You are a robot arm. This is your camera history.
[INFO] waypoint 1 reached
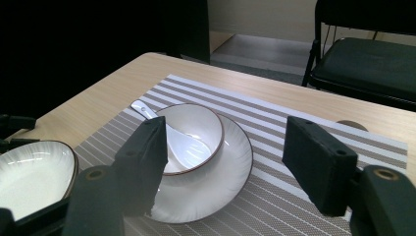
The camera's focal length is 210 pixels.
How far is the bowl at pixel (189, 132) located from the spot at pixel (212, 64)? 64.2 inches
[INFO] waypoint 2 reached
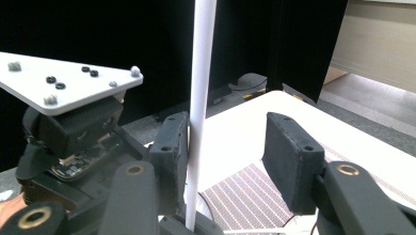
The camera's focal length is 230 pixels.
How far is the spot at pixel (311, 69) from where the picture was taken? 54.2 inches
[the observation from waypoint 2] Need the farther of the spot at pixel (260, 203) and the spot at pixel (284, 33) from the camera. the spot at pixel (284, 33)
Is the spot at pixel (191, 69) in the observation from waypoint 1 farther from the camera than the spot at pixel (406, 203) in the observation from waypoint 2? yes
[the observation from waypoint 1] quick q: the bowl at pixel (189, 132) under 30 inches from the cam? yes
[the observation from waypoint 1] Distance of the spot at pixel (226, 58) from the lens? 74.8 inches
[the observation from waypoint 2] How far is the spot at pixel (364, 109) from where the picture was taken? 62.4 inches
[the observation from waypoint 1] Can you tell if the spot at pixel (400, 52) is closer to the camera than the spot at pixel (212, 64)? yes
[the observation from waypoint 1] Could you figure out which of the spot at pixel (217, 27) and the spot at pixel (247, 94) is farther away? the spot at pixel (217, 27)
